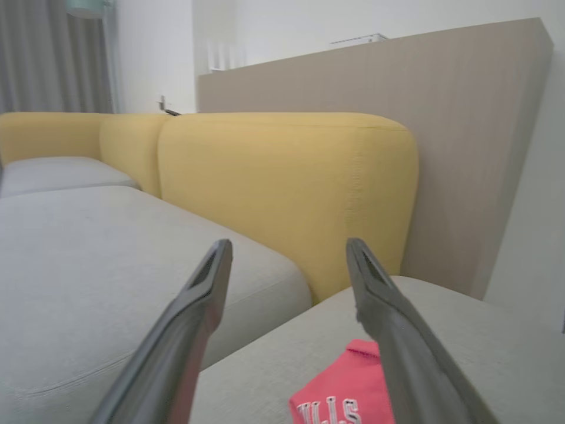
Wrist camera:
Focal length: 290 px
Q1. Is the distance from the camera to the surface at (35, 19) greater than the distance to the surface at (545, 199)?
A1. yes

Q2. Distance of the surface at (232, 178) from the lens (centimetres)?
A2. 91.5cm

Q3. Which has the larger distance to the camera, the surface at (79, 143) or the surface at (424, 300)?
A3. the surface at (79, 143)

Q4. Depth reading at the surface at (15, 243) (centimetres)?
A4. 65.2cm

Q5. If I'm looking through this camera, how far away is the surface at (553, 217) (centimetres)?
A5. 77.8cm

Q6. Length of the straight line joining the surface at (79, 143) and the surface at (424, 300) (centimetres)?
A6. 254.5cm

